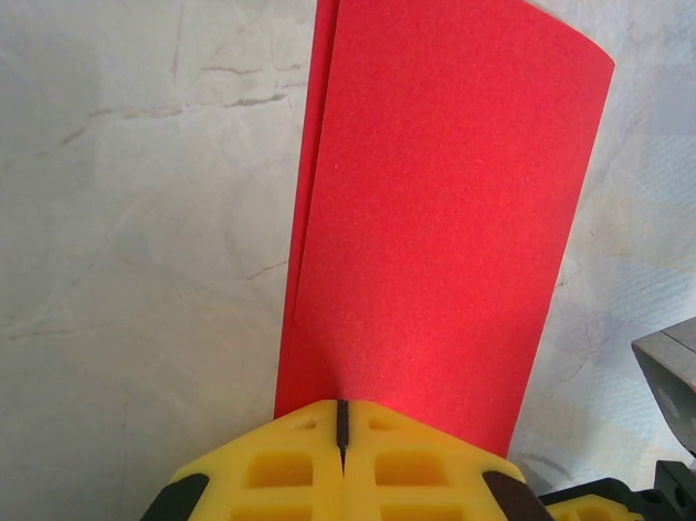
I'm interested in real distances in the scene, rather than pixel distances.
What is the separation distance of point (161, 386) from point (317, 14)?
6.4 centimetres

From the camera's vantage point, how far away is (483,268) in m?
0.114

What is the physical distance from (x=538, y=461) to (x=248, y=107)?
182mm

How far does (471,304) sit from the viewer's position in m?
0.115

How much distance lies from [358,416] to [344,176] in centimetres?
4.5

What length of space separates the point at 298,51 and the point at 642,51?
0.139 metres

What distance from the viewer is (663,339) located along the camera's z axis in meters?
0.146

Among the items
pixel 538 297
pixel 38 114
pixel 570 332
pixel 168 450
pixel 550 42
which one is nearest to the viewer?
pixel 38 114

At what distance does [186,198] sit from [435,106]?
54mm

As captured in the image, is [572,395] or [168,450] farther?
[572,395]

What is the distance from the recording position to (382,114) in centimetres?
8.1

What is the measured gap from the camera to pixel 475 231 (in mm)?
108

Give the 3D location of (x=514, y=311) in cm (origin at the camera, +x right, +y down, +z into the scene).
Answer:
(5.0, 1.6, 13.2)

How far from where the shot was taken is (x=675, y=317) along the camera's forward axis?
0.879 feet

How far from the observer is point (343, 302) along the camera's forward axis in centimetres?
8.6

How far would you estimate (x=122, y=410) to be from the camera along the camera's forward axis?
0.064 metres

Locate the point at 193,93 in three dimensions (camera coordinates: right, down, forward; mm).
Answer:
(-22, -23, 60)

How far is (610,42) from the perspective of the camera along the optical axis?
0.435 feet

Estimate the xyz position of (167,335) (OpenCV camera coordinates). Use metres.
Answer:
(-0.028, 0.011, 0.066)

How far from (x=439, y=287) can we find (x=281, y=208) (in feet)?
0.157

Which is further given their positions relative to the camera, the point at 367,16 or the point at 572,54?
the point at 572,54

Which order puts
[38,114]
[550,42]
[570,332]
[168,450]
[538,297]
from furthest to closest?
[570,332], [538,297], [550,42], [168,450], [38,114]

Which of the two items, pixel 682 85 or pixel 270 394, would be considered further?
pixel 682 85
